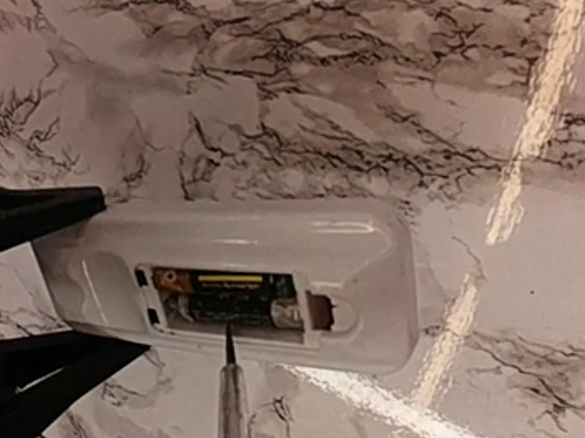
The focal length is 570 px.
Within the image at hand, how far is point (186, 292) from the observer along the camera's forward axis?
0.161 meters

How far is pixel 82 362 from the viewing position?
7.26 inches

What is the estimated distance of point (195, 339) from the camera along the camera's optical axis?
168 millimetres

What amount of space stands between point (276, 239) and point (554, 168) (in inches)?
5.68

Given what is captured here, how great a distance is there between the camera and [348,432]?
0.270 metres

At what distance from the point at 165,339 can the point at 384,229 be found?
81mm

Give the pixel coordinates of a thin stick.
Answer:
(233, 435)

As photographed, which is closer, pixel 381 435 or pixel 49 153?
pixel 381 435

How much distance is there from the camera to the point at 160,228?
15.8 centimetres

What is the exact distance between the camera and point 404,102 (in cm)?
25.0

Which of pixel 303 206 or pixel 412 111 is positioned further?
pixel 412 111

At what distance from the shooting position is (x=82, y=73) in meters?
0.328

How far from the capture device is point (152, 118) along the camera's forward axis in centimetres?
30.8

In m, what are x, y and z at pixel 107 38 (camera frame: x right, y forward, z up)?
(-0.109, 0.318, 0.108)

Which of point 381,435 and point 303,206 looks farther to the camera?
point 381,435

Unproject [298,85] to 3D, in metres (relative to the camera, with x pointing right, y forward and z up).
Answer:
(0.003, 0.271, 0.064)

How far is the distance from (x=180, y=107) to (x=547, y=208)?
191 mm

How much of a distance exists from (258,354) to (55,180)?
239 mm
